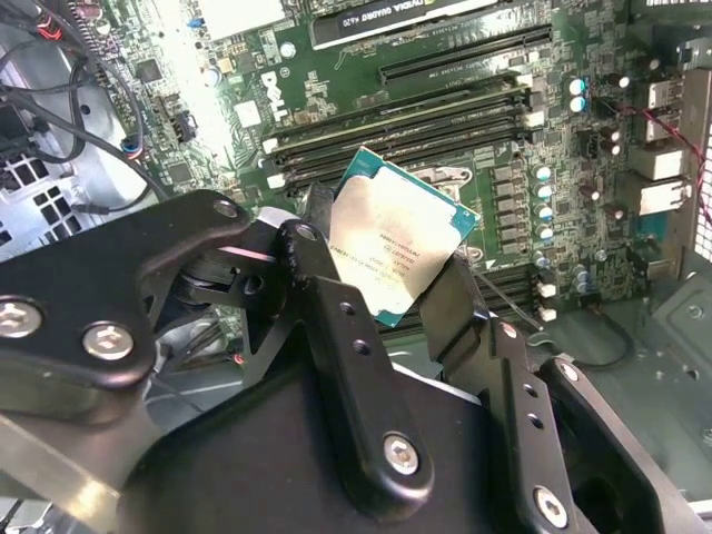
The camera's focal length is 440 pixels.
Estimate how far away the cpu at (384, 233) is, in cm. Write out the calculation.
Physical size ≈ 4.3 cm
Edge pixels: (335, 194), (436, 274)
Apparent size = √((436 − 335)² + (274 − 194)²) = 129 px
Distance = focal length × physical size ÷ apparent size = 440 × 4.3 ÷ 129 = 14.7 cm
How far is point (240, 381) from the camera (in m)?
0.347
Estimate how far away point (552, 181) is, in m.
0.273
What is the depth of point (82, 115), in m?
0.269
